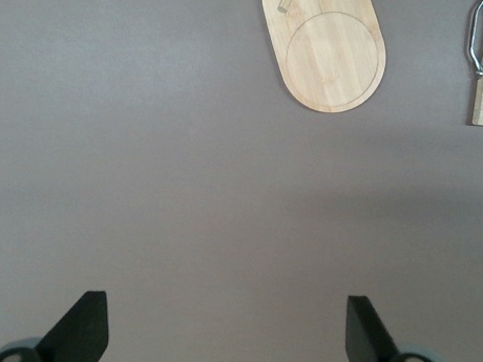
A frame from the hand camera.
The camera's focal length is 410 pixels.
Operator: In a straight line, how far is the board at <328, 43> from the fingertips? I need it in centimetres.
Robot: Around 43.2cm, I'd say.
